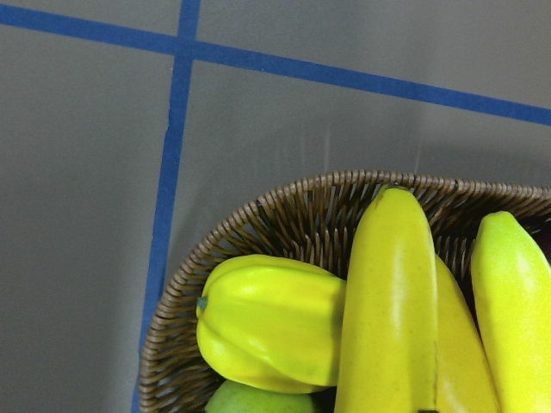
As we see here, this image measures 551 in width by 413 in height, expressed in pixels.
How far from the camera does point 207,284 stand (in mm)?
177

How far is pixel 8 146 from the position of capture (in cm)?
21.3

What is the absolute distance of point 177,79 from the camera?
0.219 m

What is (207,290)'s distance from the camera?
17.5cm

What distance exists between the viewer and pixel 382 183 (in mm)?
197

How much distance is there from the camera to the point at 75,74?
0.694 feet

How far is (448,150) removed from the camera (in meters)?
0.246

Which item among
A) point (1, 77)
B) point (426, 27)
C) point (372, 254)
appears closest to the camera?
point (372, 254)

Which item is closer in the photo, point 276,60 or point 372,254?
point 372,254

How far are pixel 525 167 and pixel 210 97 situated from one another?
203 millimetres

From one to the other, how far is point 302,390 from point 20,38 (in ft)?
0.733

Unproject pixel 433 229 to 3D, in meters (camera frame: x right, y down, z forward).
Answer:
(0.089, 0.014, 0.225)

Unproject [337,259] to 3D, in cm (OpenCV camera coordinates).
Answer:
(3.5, 3.0, 22.1)

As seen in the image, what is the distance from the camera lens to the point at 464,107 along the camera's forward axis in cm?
24.4

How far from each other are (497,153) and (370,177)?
4.30 inches

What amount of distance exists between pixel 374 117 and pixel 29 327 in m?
0.237

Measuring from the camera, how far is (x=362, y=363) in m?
0.143

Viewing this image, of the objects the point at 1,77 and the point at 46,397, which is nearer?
the point at 1,77

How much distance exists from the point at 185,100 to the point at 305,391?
16.0 centimetres

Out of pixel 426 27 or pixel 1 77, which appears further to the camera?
pixel 426 27

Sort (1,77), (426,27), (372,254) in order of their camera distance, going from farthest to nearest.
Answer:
(426,27) > (1,77) > (372,254)

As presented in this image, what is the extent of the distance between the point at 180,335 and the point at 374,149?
15.4cm

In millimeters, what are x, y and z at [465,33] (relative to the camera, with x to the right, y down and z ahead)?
(113, -102, 235)
